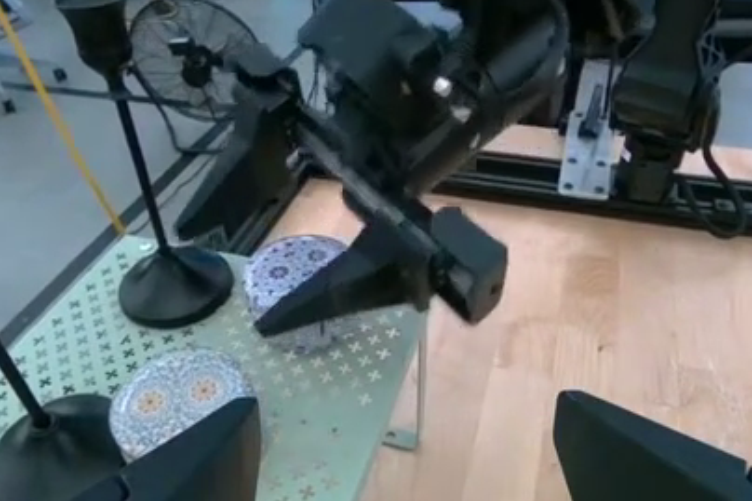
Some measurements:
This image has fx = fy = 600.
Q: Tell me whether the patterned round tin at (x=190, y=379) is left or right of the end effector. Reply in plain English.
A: Should be left.
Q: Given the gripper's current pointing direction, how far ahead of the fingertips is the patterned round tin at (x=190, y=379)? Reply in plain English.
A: Something like 14.5cm.
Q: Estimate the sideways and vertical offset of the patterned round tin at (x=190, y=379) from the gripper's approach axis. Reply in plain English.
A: Move the gripper 8.1cm left and 6.5cm down.
